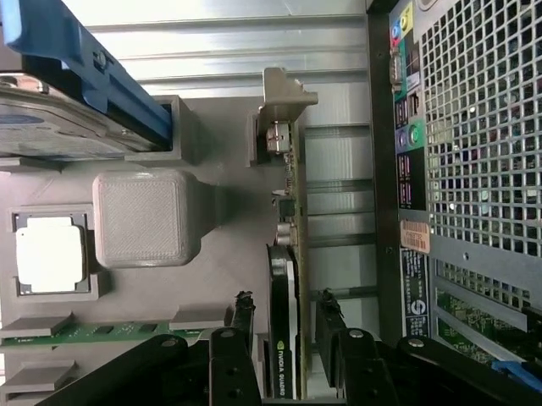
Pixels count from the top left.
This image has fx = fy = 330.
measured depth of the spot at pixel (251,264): 0.236 meters
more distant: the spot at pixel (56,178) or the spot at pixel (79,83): the spot at pixel (56,178)
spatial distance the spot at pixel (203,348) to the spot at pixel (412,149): 0.167 meters
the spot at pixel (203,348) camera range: 0.104 meters
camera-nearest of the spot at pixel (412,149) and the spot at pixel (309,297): the spot at pixel (412,149)
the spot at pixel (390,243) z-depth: 0.229 meters
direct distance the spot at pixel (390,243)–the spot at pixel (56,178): 0.235 meters
